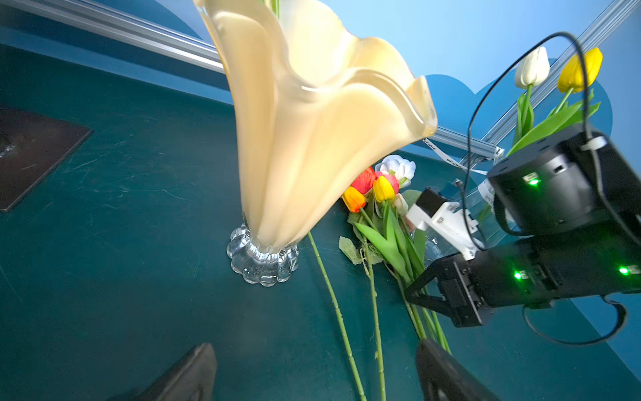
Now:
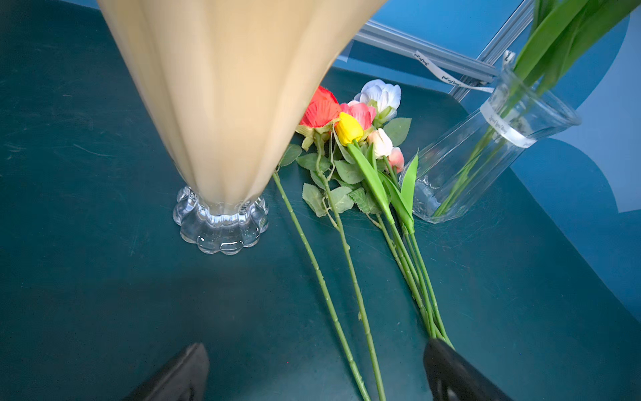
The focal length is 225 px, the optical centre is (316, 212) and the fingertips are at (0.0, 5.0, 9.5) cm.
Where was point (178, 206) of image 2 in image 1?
[231, 242]
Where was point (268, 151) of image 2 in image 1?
[315, 213]
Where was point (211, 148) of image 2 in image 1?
[280, 208]
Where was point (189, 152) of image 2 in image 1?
[266, 209]
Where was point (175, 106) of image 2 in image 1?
[270, 183]
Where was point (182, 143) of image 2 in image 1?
[261, 201]
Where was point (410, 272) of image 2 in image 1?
[421, 321]
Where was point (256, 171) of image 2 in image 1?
[303, 224]
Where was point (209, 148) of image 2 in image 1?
[279, 207]
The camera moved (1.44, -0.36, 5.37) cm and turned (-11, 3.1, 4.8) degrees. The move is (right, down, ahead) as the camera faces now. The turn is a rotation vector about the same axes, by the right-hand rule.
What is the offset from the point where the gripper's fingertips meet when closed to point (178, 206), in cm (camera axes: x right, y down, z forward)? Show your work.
Match in image 1: (231, 242)
Lens distortion: small
With the camera's turn undone = (231, 242) rotated by (11, -3.1, -4.8) degrees = (219, 206)
Parallax in x = 219 - 178 = 41 px
Pixels from centre = 219 - 316 = -97 px
Depth = (focal length * move right - pixels from centre * move ahead) / parallax = (225 * 1.44 - (-97) * 5.37) / 41 = (324 - (-520.89)) / 41 = 844.89 / 41 = 20.6 cm
Right of the camera = (x - centre x) * depth / focal length = (178 - 316) * 20.6 / 225 = -12.6 cm
Down from the camera = (y - centre y) * depth / focal length = (206 - 212) * 20.6 / 225 = -0.5 cm
Offset = (right, down, depth) - fingertips = (-12.6, -0.5, 20.6) - (0.0, 5.0, 9.5) = (-12.6, -5.5, 11.1) cm
Between the fingers? no
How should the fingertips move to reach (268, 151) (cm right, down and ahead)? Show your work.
Match in image 1: (315, 213)
Lens distortion: small
With the camera's turn undone = (315, 213) rotated by (11, -3.1, -4.8) degrees = (301, 170)
Parallax in x = 301 - 268 = 33 px
Pixels from centre = 301 - 316 = -15 px
Depth = (focal length * move right - pixels from centre * move ahead) / parallax = (225 * 1.44 - (-15) * 5.37) / 33 = (324 - (-80.55)) / 33 = 404.55 / 33 = 12.3 cm
Right of the camera ≈ -2.6 cm
Down from the camera ≈ -3.1 cm
Offset = (right, down, depth) - fingertips = (-2.6, -3.1, 12.3) - (0.0, 5.0, 9.5) = (-2.6, -8.1, 2.8) cm
Between the fingers? no
